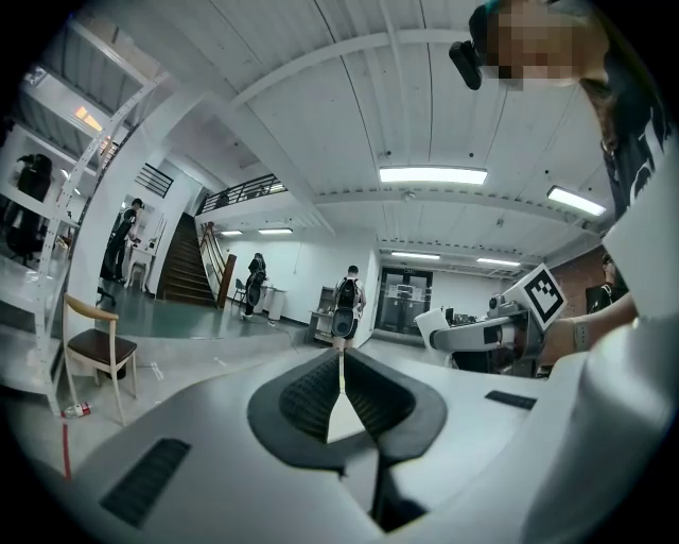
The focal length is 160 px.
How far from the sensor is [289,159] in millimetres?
2077

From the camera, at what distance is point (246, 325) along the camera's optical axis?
98.14 inches

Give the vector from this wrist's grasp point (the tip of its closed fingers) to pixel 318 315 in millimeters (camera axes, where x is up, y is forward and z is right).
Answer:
(-878, 3215, -455)

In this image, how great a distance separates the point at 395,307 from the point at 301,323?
3.163m

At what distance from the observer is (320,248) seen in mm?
4087

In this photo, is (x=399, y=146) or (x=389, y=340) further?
(x=389, y=340)

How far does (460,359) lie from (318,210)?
3256 millimetres

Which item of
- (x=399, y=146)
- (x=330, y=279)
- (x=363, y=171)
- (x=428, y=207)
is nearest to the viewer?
(x=399, y=146)

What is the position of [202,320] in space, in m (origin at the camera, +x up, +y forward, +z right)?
(-0.734, 1.908, -2.057)

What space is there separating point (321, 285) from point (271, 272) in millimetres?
1702

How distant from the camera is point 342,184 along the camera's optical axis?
249.5cm

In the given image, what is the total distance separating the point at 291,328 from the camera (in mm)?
3135

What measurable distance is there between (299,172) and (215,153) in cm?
608.6

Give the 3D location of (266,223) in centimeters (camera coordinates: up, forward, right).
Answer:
(146.2, 456.0, -223.6)

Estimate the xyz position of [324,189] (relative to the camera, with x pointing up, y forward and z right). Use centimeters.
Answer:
(147.7, 270.5, -28.4)

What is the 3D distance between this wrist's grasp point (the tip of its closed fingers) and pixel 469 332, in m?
0.151

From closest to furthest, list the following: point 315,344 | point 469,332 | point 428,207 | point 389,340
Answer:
1. point 469,332
2. point 428,207
3. point 315,344
4. point 389,340

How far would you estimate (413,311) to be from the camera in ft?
16.349

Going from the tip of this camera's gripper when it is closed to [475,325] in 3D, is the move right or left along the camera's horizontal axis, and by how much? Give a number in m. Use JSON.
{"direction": "right", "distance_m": 0.152}

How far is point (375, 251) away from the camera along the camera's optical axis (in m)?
4.055

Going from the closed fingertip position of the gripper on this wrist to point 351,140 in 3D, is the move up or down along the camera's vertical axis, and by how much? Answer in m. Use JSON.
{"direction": "up", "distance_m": 1.664}

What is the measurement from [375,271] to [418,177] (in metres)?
3.011

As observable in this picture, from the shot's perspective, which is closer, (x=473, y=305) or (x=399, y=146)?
(x=399, y=146)

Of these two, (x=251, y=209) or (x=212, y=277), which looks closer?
(x=251, y=209)

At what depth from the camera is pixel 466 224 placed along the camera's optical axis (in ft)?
8.786

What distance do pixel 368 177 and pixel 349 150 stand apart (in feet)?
1.831

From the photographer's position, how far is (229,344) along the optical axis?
5.498 ft
